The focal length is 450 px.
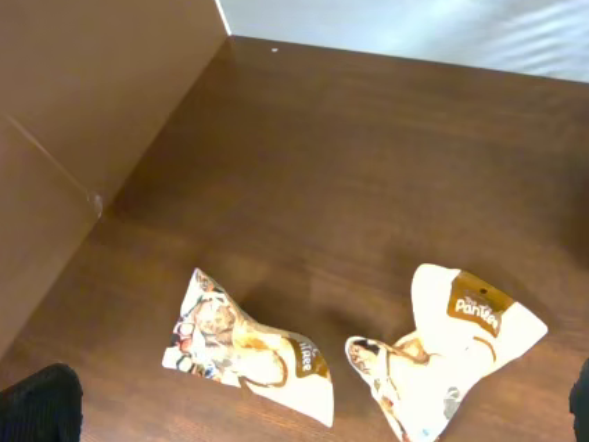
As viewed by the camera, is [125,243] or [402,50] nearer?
[125,243]

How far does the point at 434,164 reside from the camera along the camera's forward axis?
0.623m

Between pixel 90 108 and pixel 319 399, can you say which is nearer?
pixel 319 399

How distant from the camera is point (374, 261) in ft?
1.856

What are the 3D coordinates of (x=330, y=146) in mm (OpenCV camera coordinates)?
(56, -113, 685)

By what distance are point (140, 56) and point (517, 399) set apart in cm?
68.8

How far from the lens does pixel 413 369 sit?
17.77 inches

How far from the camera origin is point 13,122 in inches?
22.26

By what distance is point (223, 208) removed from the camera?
0.666m

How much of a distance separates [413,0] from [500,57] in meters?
0.162

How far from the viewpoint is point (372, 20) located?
2.364 feet

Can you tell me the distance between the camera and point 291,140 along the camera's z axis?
707 mm

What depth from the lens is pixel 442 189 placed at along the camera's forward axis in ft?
1.964

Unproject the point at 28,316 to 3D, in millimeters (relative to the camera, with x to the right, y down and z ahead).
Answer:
(-353, 128, 641)

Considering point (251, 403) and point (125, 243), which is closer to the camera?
point (251, 403)

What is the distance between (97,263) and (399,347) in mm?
435

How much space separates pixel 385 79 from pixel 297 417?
531mm

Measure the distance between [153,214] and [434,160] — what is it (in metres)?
0.417

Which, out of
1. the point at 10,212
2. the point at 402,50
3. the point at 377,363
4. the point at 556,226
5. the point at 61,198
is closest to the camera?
the point at 377,363

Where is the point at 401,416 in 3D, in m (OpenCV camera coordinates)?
(0.105, 0.192, 0.428)

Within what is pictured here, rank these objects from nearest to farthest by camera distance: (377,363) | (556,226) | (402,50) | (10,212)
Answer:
(377,363) < (556,226) < (10,212) < (402,50)

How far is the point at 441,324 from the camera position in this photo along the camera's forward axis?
46.0 cm

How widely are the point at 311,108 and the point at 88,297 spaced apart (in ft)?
1.402
